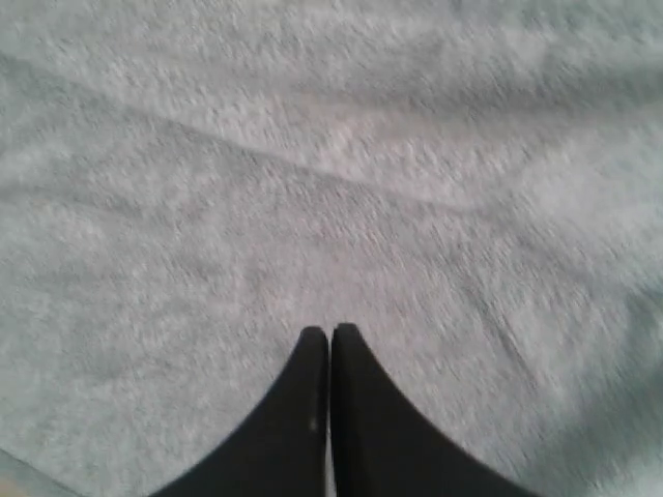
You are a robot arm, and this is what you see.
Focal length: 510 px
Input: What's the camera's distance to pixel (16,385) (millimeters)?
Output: 302 millimeters
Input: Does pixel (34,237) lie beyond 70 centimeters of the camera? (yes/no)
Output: no
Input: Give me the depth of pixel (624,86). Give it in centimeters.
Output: 19.9 centimeters
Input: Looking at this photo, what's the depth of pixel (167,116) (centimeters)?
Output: 25.7 centimeters
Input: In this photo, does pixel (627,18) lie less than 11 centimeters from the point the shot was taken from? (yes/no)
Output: no
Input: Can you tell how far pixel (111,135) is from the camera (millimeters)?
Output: 267 millimeters
